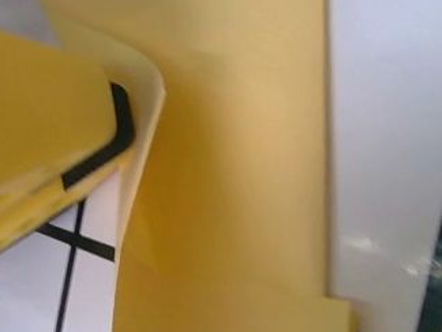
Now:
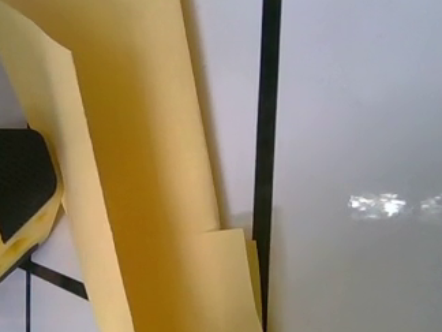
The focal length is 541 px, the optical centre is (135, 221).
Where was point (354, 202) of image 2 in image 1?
out of view
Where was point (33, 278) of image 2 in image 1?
[78, 252]
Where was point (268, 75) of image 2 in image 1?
out of view
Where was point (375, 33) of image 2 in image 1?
out of view
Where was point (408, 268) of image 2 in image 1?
out of view
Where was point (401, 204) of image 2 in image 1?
out of view
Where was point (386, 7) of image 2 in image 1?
out of view
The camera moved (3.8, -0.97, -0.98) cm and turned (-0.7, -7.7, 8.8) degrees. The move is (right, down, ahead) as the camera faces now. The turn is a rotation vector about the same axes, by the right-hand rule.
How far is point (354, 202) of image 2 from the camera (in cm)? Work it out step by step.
Match in image 1: out of view, so can't triangulate
Depth by eye: about 7.1 cm
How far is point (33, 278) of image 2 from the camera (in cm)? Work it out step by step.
Match in image 1: (78, 252)
Lens distortion: small
Corrected for the turn = (78, 252) rotated by (0.7, 7.7, -8.8) degrees = (156, 248)
Parallax in x = 156 - 33 = 123 px
Pixels from centre = 156 - 135 = 21 px
Depth = (focal length * move right - pixels from centre * move ahead) / parallax = (541 * 3.8 - 21 * (-0.98)) / 123 = (2055.8 - (-20.58)) / 123 = 2076.38 / 123 = 16.9 cm
